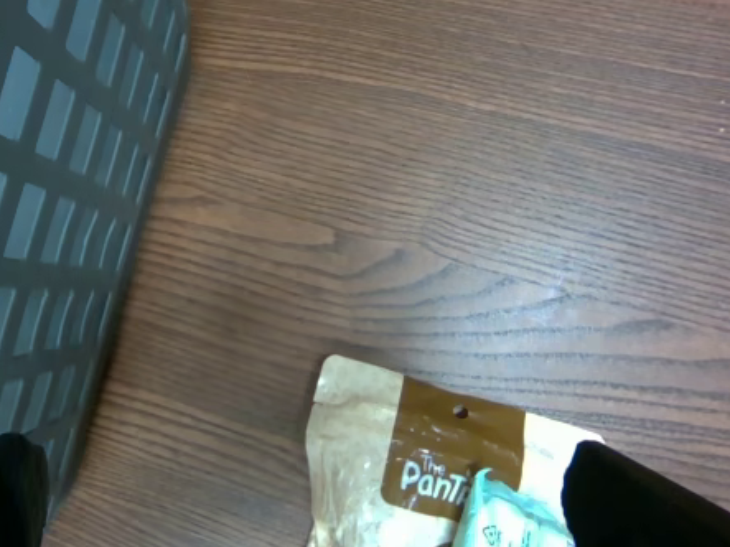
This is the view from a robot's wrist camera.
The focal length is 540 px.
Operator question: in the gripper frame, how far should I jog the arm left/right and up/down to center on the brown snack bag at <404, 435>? 5.4 cm to the right / 11.8 cm down
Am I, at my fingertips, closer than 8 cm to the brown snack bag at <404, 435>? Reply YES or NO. NO
